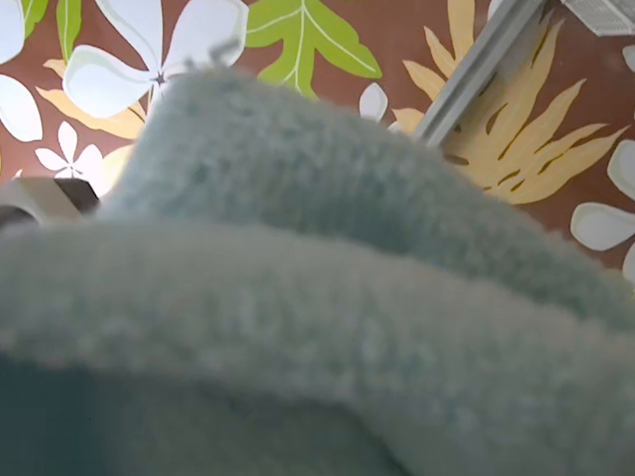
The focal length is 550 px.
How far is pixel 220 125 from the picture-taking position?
65 mm

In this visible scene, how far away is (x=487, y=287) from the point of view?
60 millimetres

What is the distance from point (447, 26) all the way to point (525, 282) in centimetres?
56.8

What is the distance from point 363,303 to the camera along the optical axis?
0.057 m

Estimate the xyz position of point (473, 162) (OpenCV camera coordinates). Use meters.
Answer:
(0.169, -0.073, 0.593)

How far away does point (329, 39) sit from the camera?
63.2 centimetres

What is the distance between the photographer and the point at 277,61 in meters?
0.658

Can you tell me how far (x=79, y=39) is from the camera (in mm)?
755

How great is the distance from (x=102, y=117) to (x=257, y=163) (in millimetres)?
757

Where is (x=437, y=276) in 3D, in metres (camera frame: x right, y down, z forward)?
(0.014, 0.004, 0.060)

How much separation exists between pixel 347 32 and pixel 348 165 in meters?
0.593

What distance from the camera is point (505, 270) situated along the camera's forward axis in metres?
0.061

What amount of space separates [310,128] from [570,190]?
0.564 meters

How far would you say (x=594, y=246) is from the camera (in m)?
0.561

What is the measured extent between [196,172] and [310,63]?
0.605 m

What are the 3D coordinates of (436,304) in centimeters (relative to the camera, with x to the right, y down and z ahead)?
(1.3, 0.7, 5.8)

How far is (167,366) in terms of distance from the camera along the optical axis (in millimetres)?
54

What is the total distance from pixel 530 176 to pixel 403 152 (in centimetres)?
55.8
